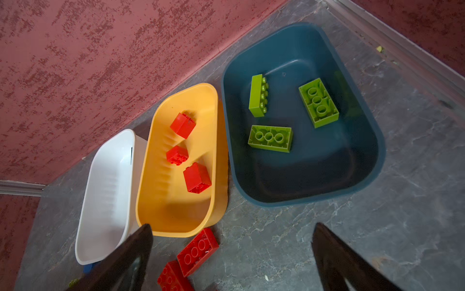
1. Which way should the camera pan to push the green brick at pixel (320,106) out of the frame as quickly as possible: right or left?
Left
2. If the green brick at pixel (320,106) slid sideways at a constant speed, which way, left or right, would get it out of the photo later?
Left
